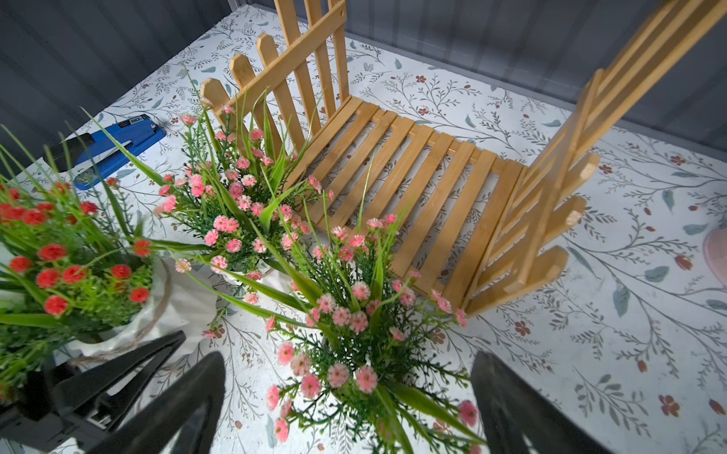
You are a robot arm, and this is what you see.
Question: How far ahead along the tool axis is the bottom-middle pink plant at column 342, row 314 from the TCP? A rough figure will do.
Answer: Approximately 4 centimeters.

